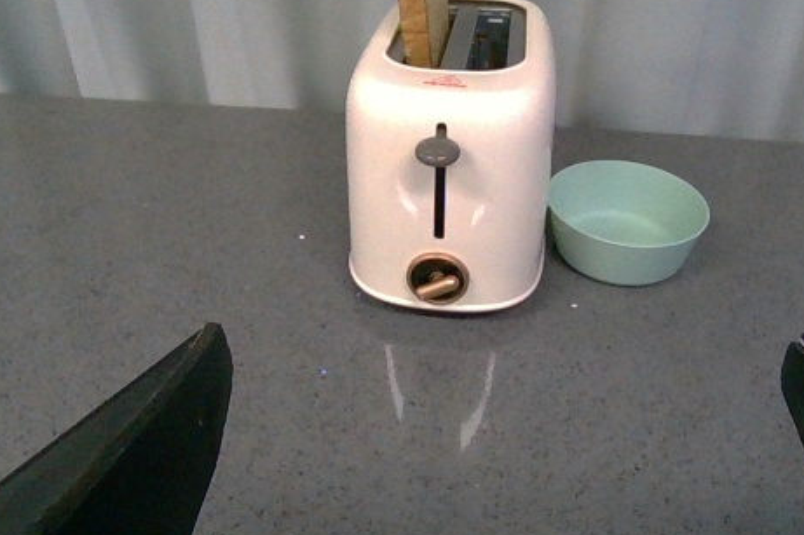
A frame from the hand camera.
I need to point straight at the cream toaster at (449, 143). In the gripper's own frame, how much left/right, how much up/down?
The gripper should go 0.003 m left and 0.089 m down.
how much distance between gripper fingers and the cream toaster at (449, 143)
Looks like 0.278 m.
